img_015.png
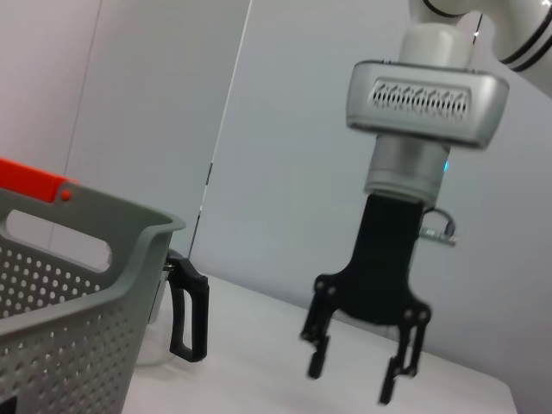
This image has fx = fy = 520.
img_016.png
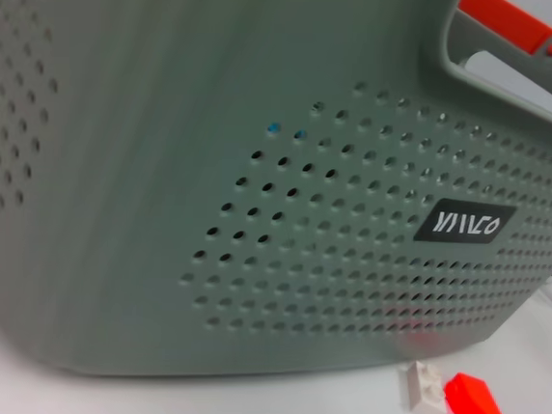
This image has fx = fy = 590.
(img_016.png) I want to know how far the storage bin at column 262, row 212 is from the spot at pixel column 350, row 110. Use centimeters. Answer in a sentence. As the crow flies, the storage bin at column 262, row 212 to the spot at pixel column 350, row 110 is 4.3 cm.
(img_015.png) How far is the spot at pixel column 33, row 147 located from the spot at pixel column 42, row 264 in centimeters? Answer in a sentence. The vector from the spot at pixel column 33, row 147 to the spot at pixel column 42, row 264 has a length of 18.3 cm.
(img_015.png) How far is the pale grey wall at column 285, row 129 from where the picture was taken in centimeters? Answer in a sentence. Seen from the camera, the pale grey wall at column 285, row 129 lies at a depth of 96.4 cm.
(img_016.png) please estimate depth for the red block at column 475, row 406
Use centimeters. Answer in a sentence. The picture puts the red block at column 475, row 406 at a depth of 31.5 cm.
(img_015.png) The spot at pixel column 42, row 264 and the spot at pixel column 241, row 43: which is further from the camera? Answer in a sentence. In terms of distance to the camera, between the spot at pixel column 42, row 264 and the spot at pixel column 241, row 43 the larger belongs to the spot at pixel column 241, row 43.
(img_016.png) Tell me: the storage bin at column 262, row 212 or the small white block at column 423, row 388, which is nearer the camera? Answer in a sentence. The storage bin at column 262, row 212 and the small white block at column 423, row 388 differ in depth, and the closer of them is the storage bin.
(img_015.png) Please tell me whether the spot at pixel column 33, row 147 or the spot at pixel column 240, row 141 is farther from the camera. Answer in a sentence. Of the spot at pixel column 33, row 147 and the spot at pixel column 240, row 141, the one farther from the camera is the spot at pixel column 240, row 141.
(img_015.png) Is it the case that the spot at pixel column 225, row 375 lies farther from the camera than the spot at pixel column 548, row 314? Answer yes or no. no
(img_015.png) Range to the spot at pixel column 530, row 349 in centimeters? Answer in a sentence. Looking through the camera, the spot at pixel column 530, row 349 is about 86.5 cm away.
